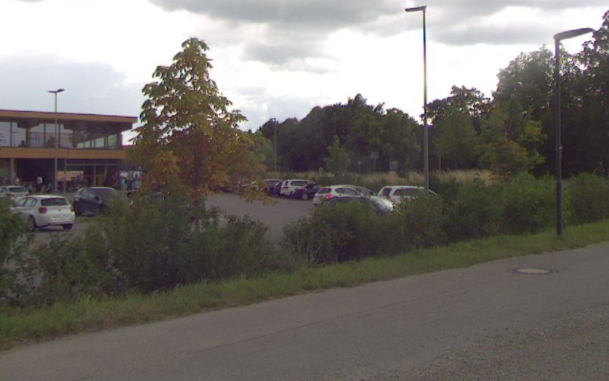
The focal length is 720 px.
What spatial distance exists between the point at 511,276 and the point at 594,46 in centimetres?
6548

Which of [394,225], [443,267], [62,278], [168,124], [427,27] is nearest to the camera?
[443,267]

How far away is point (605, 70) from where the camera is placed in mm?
65752

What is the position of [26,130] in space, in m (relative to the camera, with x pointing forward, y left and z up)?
(74.28, 29.50, 6.04)

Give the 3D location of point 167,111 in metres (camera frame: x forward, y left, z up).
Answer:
(15.29, 2.96, 1.64)

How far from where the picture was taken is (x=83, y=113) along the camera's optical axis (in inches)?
3003

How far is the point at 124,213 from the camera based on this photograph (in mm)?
12086

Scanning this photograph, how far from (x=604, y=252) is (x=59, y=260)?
8983 millimetres

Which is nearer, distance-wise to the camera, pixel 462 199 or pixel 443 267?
pixel 443 267

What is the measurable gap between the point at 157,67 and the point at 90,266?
181 inches

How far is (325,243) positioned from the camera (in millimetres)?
15928

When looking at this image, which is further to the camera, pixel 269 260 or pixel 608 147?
pixel 608 147

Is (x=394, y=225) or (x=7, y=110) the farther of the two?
(x=7, y=110)

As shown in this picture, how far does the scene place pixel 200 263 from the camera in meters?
12.0

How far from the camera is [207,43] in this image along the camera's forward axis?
50.7 feet

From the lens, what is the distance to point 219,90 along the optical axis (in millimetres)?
15467

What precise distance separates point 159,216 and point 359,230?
5433 mm

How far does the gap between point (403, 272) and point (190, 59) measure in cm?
712

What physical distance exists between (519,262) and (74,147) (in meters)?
66.0

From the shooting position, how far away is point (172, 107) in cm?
1513

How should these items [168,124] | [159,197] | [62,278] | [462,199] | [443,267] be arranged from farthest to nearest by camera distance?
[462,199] > [168,124] > [159,197] > [62,278] > [443,267]

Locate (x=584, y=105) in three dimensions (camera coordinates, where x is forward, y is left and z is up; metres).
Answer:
(72.98, -27.46, 8.15)

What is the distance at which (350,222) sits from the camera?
16.4m
